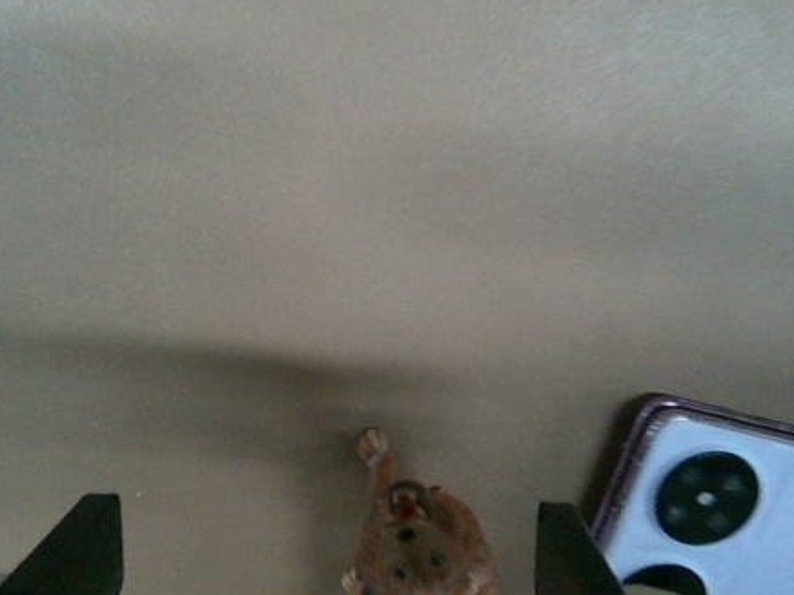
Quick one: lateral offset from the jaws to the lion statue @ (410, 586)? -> 18 mm right
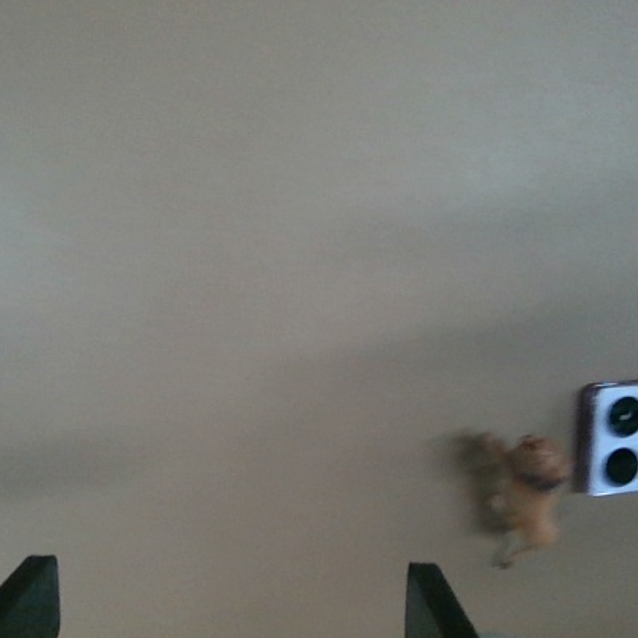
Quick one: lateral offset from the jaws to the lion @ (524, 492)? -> 183 mm right
